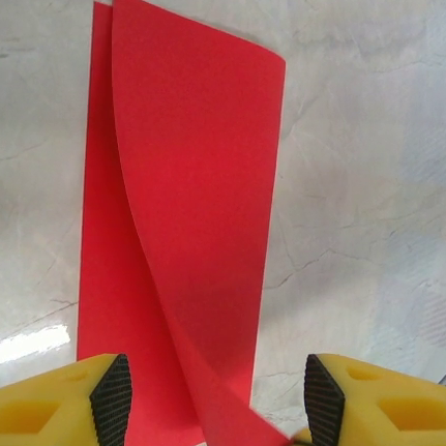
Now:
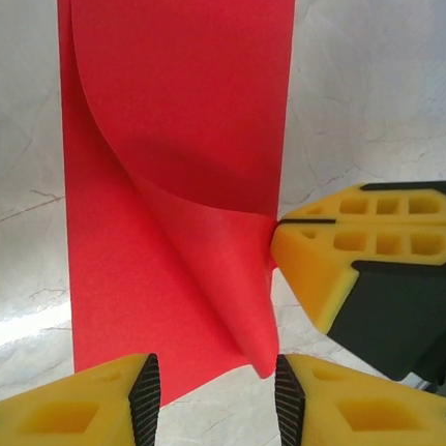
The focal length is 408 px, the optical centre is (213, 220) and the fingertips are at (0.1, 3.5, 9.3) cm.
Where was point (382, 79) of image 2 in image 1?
[356, 174]
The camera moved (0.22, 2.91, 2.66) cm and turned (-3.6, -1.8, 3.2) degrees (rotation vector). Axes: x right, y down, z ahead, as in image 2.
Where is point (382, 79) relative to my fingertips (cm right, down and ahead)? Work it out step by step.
In image 1: (356, 174)
Lens distortion: small
Corrected for the turn = (356, 174) rotated by (3.6, 1.8, -3.2) degrees = (368, 139)
Disparity in y = 139 - 79 = 60 px
Pixels from centre = 139 - 220 = -81 px
Depth = (focal length * move down - pixels from centre * move ahead) / disparity = (408 * 2.91 - (-81) * 2.66) / 60 = (1187.28 - (-215.46)) / 60 = 1402.74 / 60 = 23.4 cm
Right of the camera ≈ 9.7 cm
Down from the camera ≈ -8.2 cm
Offset = (right, down, depth) - fingertips = (9.7, -8.2, 23.4) - (0.1, 3.5, 9.3) = (9.6, -11.7, 14.1) cm
Is that point where the fingertips would close? no
